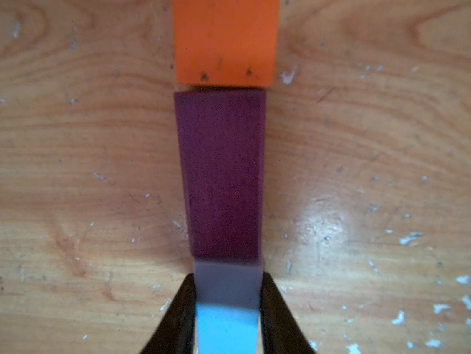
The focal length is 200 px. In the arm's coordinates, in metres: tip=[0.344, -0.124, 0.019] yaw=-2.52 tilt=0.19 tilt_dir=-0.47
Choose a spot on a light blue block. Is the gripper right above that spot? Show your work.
Light blue block: pixel (226, 324)
Where the gripper would land: (228, 283)
Gap right in the image ≈ 0.000 m
Gap up in the image ≈ -0.012 m
Image right, in the arm's axes = (cos(yaw), sin(yaw)) = (cos(-2.52), sin(-2.52)) = (-0.813, -0.582)
Image up, in the arm's axes = (-sin(yaw), cos(yaw)) = (0.582, -0.813)
Move = gap right * image right + gap up * image up = 0.000 * (-0.813, -0.582) + (-0.012) * (0.582, -0.813) = (-0.007, 0.010) m
Target = tip + move = (0.344, -0.124) + (-0.007, 0.010) = (0.337, -0.114) m
Length of the move = sqrt((-0.007)^2 + 0.010^2) = 0.012 m
Lined up (within 0.02 m)? 0.012 < 0.02, so yes
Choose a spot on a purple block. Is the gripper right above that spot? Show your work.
Purple block: pixel (223, 171)
Where the gripper would land: (228, 283)
Gap right in the image ≈ -0.001 m
Gap up in the image ≈ 0.056 m
Image right, in the arm's axes = (cos(yaw), sin(yaw)) = (cos(-2.52), sin(-2.52)) = (-0.813, -0.582)
Image up, in the arm's axes = (-sin(yaw), cos(yaw)) = (0.582, -0.813)
Move = gap right * image right + gap up * image up = -0.001 * (-0.813, -0.582) + 0.056 * (0.582, -0.813) = (0.033, -0.045) m
Target = tip + move = (0.344, -0.124) + (0.033, -0.045) = (0.377, -0.169) m
Length of the move = sqrt(0.033^2 + (-0.045)^2) = 0.056 m
Lined up (within 0.02 m)? 0.056 >= 0.02, so no
